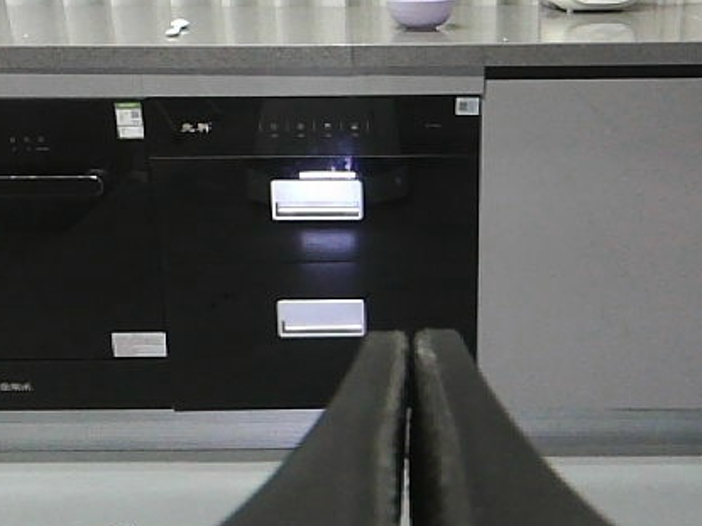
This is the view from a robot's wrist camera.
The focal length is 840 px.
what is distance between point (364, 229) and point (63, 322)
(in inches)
23.1 inches or so.
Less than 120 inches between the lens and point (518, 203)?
yep
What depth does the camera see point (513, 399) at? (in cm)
Looks like 164.3 centimetres.
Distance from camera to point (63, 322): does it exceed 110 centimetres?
yep
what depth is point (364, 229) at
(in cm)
151.7 centimetres, roughly.
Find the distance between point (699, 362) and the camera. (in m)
I'd estimate 1.581 metres.
